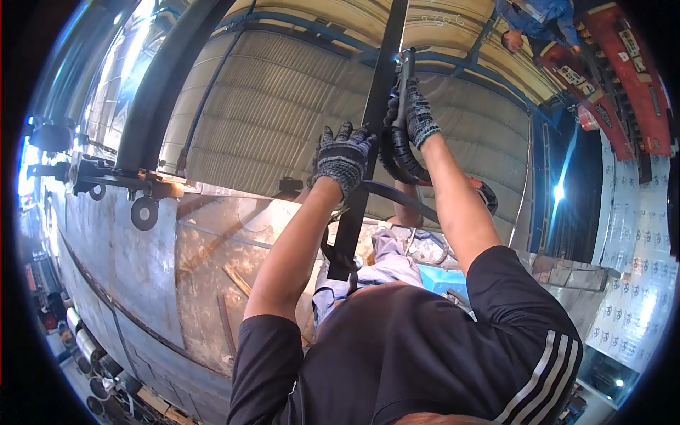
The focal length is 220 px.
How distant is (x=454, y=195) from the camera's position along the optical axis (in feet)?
1.201

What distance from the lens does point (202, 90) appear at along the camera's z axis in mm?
580

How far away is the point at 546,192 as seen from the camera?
1.396 meters

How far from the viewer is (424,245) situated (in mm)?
1466

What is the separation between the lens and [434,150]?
40.2 cm

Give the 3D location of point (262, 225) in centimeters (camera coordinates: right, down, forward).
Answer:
(-62.5, 13.0, 139.0)

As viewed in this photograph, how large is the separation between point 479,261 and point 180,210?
193.1 centimetres

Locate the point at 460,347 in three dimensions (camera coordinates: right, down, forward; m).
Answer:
(0.107, 0.141, 0.164)

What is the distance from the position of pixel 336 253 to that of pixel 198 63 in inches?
31.47

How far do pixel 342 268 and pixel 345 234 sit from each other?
3.48 inches

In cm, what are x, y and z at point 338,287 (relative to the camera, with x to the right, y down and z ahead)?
(-4.6, 24.4, 62.7)

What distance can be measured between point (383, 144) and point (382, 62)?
238mm

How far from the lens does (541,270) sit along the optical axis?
5.317ft

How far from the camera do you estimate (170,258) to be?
1328 mm

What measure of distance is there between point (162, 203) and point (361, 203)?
5.942 feet

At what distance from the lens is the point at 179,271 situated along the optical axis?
4.480ft

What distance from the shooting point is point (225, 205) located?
137.2 centimetres
